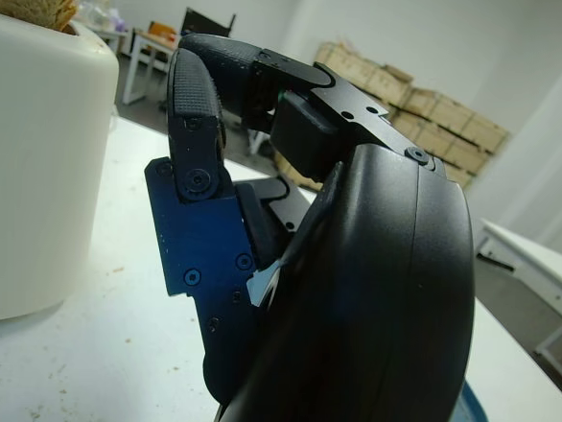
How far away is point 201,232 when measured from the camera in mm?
74

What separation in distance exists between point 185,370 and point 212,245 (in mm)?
165

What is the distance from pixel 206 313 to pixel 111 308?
18.0cm

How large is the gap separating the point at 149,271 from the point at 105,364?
0.292 feet

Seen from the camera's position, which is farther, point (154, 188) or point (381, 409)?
point (154, 188)

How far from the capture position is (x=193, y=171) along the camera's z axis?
75 millimetres

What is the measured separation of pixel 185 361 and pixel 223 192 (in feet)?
0.57

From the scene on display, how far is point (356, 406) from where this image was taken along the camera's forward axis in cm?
5.2

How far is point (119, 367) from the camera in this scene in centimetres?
17.9

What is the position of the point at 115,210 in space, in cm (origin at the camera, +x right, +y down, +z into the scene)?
(-18.1, -0.1, 30.9)

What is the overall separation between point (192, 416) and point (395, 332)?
17.5 centimetres

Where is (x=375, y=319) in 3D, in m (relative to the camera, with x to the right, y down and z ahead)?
(0.018, 0.021, 0.056)

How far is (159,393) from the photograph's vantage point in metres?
0.18

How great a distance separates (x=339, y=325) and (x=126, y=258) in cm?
25.3

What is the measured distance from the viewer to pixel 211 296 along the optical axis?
7.3cm

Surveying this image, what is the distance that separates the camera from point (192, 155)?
0.08 meters

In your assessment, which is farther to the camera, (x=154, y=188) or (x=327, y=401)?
(x=154, y=188)

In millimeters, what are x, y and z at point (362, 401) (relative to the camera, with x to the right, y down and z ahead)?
(15, 34, 53)

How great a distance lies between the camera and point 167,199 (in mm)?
74

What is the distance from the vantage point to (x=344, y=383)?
2.10 inches
